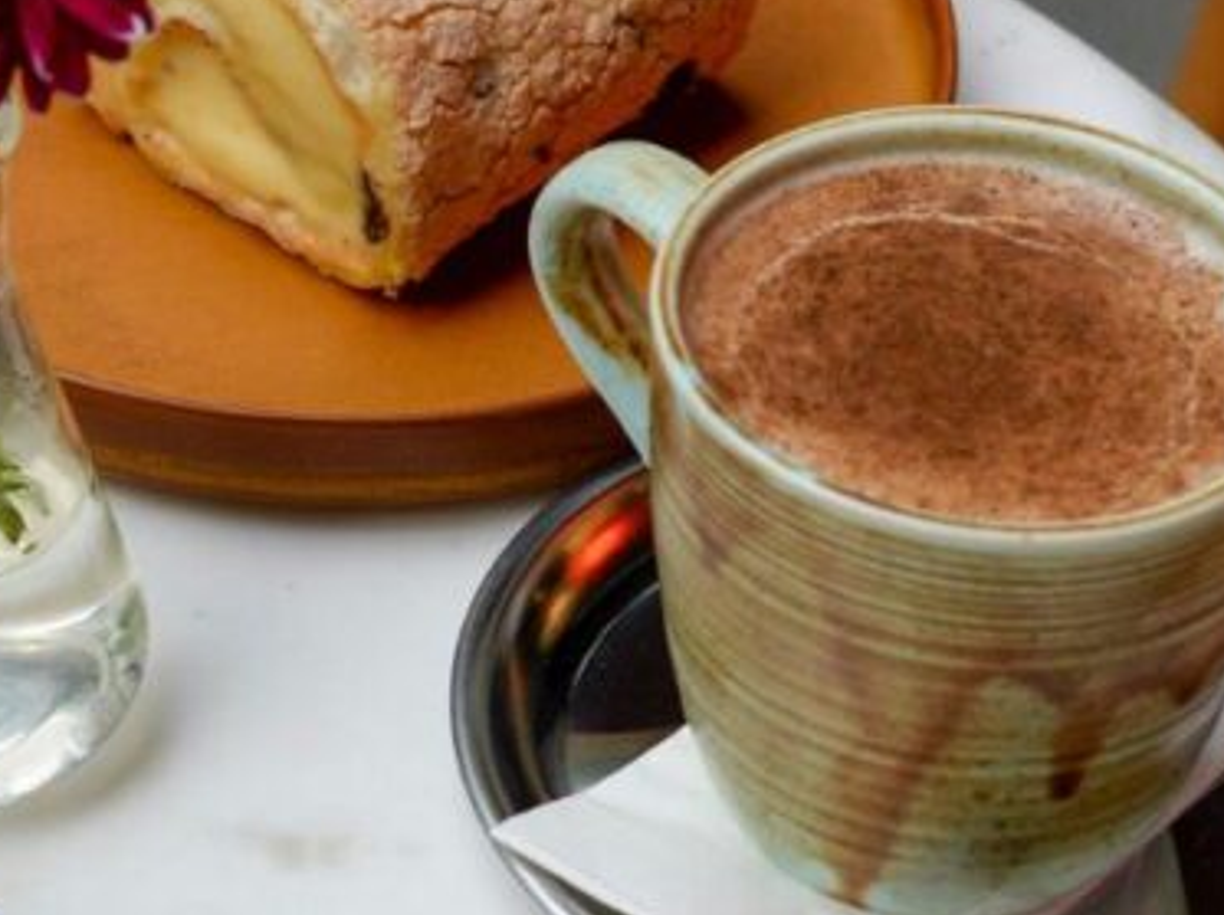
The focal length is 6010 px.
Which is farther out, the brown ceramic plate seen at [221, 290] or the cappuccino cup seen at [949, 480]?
the brown ceramic plate
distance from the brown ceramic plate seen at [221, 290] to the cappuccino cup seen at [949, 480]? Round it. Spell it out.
eighteen centimetres
